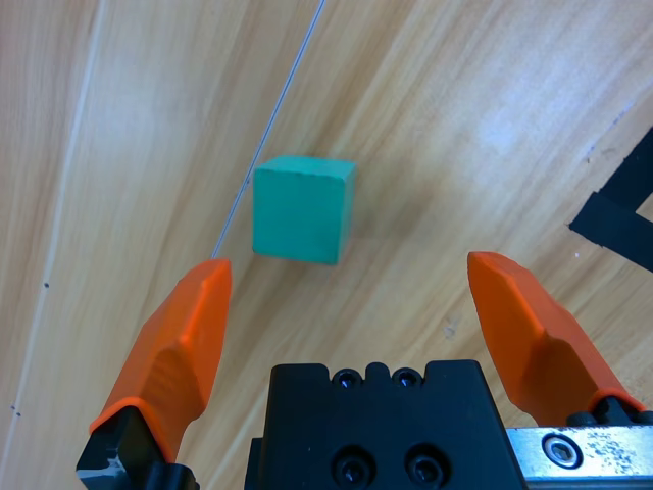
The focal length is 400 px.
The range from the camera to point (378, 85) is 0.188 meters.
The real-world distance between point (393, 99) and point (224, 43) is approximately 0.086 meters.
Point (156, 90) and point (378, 85) are 0.115 meters apart.
The distance between the lens and point (156, 90) is 0.208 meters.
Seen from the camera, point (648, 383) lies at a depth of 0.216 meters.
The estimated distance from point (454, 111) to point (319, 50) is 0.069 meters.
From the viewpoint of this photo, point (224, 43) is 0.194 meters away.
